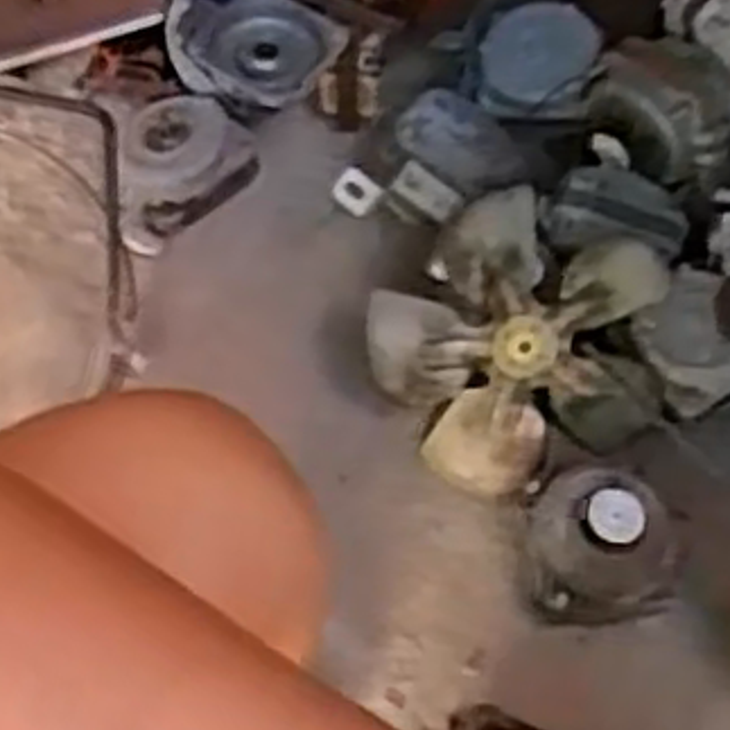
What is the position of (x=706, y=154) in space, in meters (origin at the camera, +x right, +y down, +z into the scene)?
(0.210, -0.132, 0.942)

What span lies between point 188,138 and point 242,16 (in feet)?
0.332

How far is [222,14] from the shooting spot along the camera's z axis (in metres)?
0.990

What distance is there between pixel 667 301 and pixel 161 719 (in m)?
0.672

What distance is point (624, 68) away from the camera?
95.0cm

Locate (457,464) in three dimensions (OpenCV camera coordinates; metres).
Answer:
(0.054, 0.058, 0.917)

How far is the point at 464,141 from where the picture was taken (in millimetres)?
952

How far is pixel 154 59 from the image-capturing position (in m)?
0.994

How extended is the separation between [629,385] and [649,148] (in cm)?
15.2

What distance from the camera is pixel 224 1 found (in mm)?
989

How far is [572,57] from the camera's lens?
97.5 centimetres

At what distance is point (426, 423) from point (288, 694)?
603 millimetres

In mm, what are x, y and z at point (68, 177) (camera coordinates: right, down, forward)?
(-200, -126, 984)

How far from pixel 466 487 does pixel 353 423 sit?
7.7 cm

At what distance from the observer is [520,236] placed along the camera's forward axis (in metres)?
0.880

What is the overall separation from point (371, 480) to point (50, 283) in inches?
9.47

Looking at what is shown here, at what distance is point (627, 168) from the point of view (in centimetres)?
95.2

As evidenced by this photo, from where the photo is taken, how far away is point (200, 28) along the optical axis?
3.230 feet
